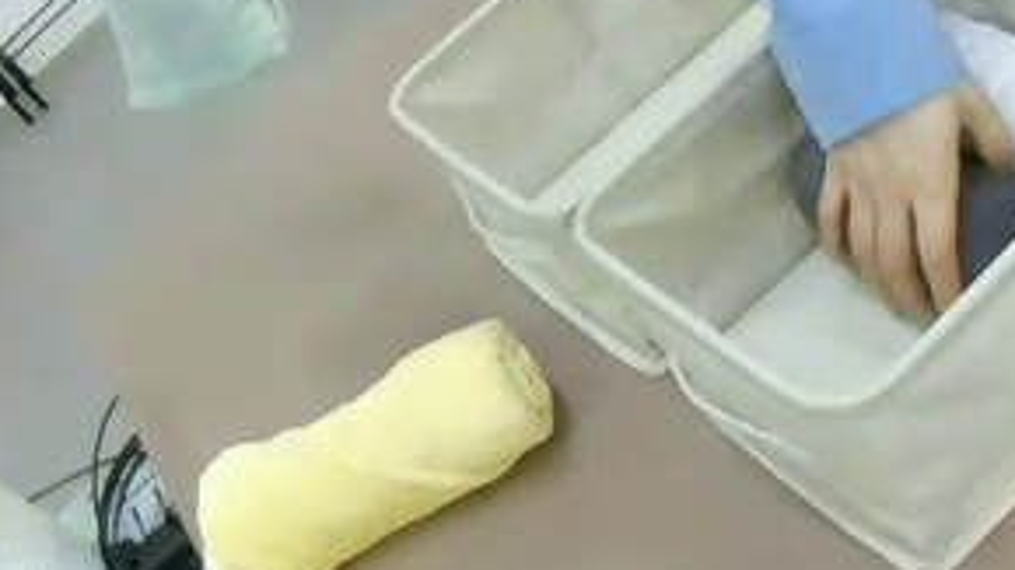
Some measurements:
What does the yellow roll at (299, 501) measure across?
7.7 cm
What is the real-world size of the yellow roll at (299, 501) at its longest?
22.8 cm
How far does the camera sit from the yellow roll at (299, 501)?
71.9 cm
